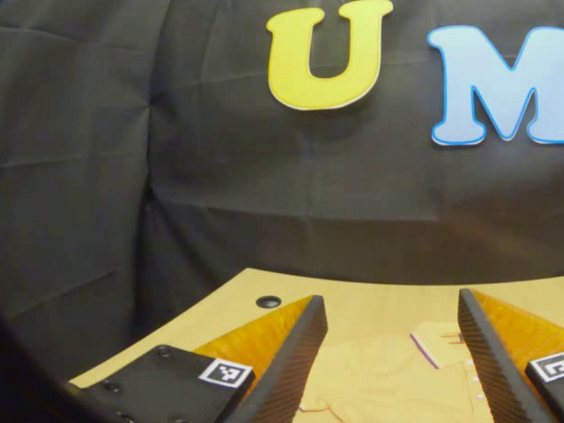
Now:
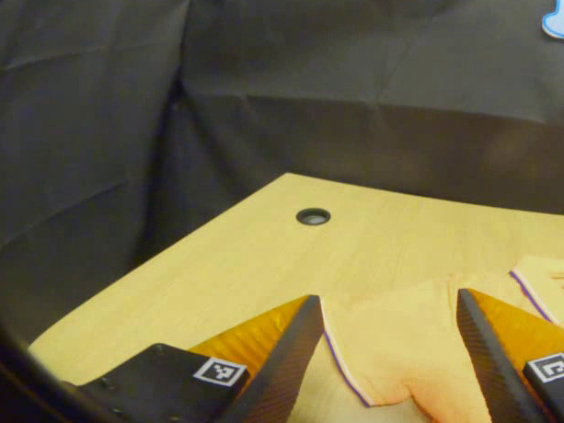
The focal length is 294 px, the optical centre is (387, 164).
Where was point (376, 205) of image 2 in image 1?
[315, 293]
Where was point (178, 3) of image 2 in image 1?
[140, 112]
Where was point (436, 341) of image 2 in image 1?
[346, 384]
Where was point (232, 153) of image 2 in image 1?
[201, 249]
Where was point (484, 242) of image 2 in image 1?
[394, 317]
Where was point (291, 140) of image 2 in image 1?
[247, 242]
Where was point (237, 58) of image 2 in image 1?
[197, 173]
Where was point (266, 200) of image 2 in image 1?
[233, 289]
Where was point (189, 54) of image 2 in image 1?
[158, 164]
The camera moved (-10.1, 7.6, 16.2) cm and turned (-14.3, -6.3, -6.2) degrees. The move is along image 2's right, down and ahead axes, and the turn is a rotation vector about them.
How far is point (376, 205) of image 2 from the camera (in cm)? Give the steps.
Same point in image 1: (315, 293)
Lens distortion: too large to triangulate
Depth ≈ 50.4 cm
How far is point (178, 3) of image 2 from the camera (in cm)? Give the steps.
Same point in image 1: (140, 112)
Lens distortion: too large to triangulate
Depth ≈ 56.0 cm
